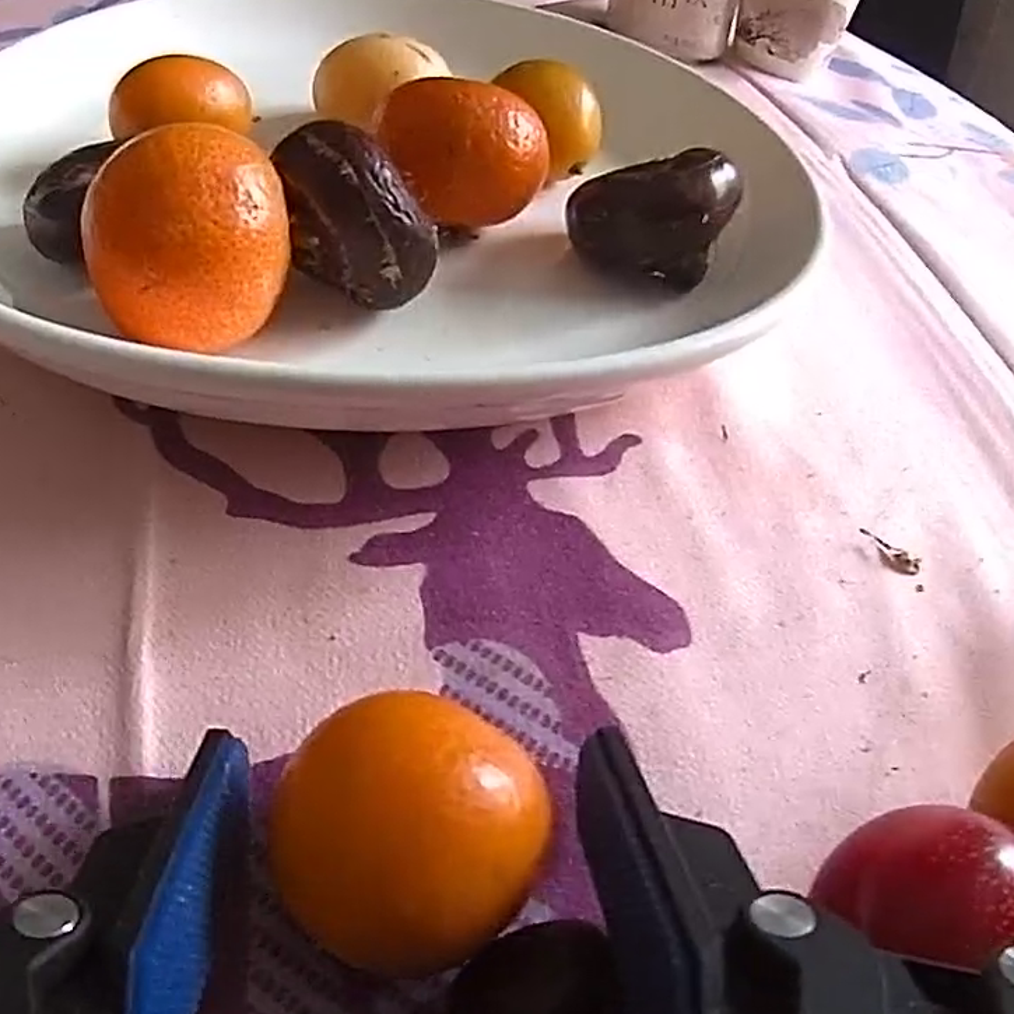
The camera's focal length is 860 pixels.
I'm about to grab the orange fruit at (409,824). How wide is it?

about 3.3 cm

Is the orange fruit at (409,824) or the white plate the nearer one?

the orange fruit

